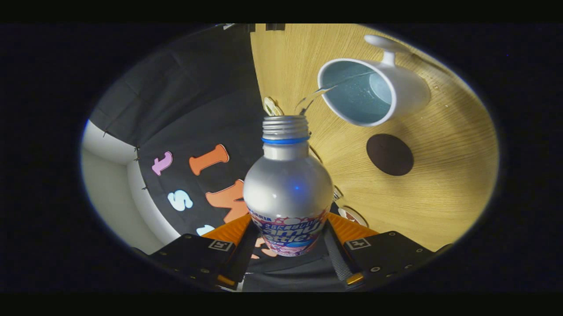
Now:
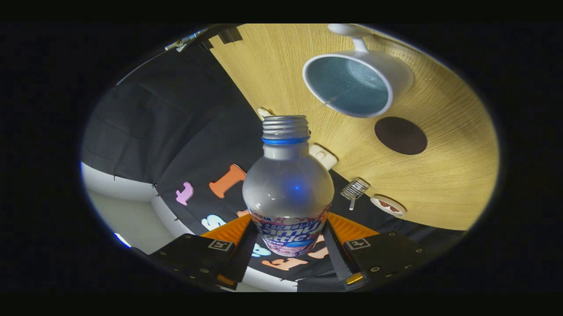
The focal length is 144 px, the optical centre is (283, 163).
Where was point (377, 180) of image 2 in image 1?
[351, 192]
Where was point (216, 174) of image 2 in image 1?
[199, 150]
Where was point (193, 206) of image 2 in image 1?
[165, 177]
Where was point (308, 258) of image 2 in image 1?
[262, 254]
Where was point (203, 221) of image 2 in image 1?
[170, 195]
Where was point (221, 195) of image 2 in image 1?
[197, 173]
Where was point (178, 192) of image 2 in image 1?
[157, 160]
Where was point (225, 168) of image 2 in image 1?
[211, 146]
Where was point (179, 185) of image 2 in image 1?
[160, 154]
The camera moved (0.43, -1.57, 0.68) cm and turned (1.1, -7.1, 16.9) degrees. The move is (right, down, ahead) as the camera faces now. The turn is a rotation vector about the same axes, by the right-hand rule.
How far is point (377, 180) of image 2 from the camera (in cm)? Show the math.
Same point in image 1: (351, 192)
Lens distortion: too large to triangulate
Estimated depth: about 30.9 cm
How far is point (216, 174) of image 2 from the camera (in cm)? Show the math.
Same point in image 1: (199, 150)
Lens distortion: too large to triangulate
Estimated depth: about 64.4 cm
